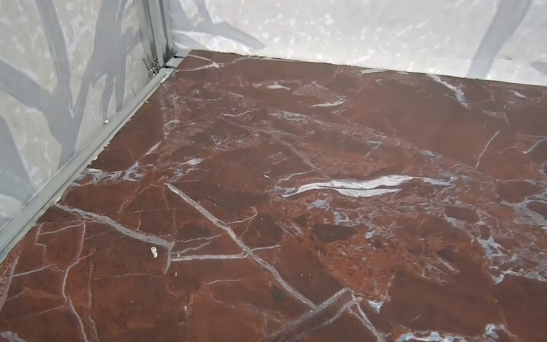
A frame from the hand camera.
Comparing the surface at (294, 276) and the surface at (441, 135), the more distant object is the surface at (441, 135).
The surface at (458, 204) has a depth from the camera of 25.8 cm.
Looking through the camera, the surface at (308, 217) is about 23.7 cm away.
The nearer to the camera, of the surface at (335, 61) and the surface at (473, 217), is the surface at (473, 217).
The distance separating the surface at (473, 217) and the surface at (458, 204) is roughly 1.2 cm.
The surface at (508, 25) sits 39.8 cm from the camera.
